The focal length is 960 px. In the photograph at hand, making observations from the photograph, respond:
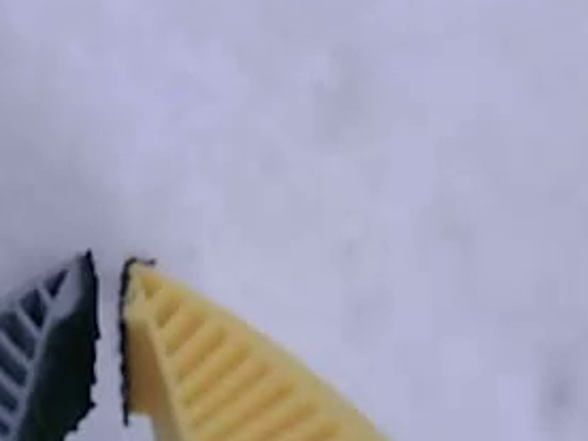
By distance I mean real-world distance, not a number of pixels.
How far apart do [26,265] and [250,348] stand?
0.03 metres

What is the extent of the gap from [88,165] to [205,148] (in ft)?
0.05

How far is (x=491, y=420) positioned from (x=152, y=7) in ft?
0.23

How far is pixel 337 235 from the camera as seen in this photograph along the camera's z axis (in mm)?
125

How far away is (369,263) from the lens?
0.13m

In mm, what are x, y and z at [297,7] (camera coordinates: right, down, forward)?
(0, -25, 113)

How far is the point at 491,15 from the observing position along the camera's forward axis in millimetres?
115

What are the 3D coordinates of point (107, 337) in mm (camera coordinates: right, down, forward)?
(-25, 16, 126)

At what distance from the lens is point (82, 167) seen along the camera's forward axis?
12.0cm

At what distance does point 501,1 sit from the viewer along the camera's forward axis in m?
0.11

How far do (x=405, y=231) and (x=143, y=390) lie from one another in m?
0.04

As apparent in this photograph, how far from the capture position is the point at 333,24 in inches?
4.51

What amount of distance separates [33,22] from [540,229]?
0.07 metres

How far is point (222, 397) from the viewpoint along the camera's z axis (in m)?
0.10

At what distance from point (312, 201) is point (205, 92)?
0.064 feet

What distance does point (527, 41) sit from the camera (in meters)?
0.12

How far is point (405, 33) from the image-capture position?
0.12 metres

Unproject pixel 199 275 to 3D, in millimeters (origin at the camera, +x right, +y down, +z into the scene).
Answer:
(-12, 7, 127)
